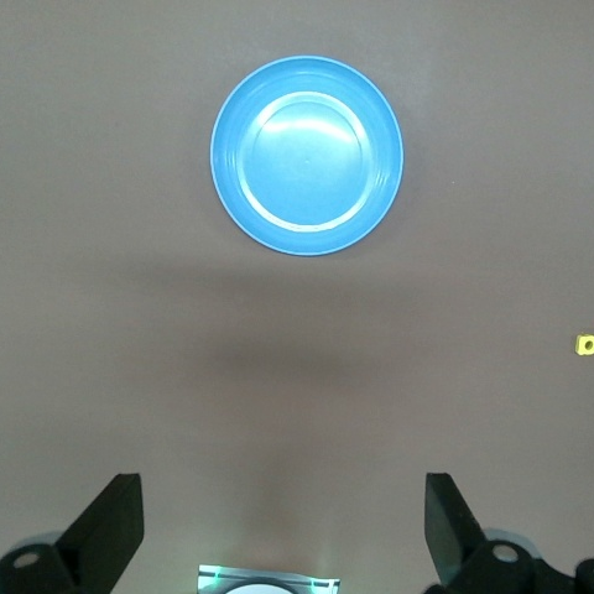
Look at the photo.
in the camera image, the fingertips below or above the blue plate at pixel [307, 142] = below
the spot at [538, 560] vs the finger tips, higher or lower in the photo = lower
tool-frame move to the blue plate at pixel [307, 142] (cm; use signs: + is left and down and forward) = -0.1, -20.0, 36.0
